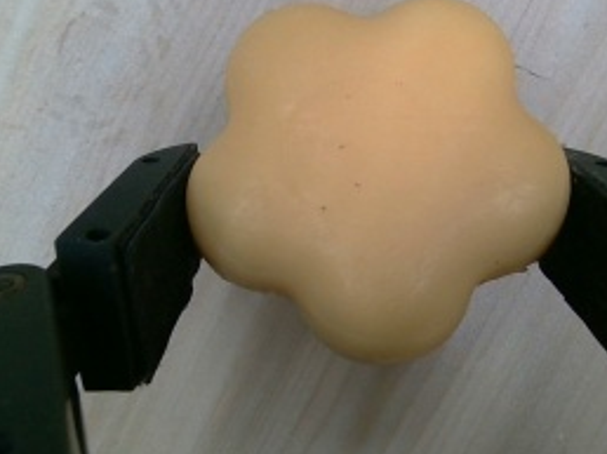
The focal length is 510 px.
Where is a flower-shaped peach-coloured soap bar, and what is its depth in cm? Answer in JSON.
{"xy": [377, 191], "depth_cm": 7.5}
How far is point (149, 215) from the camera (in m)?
0.075
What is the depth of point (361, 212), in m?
0.075
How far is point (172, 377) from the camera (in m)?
0.130
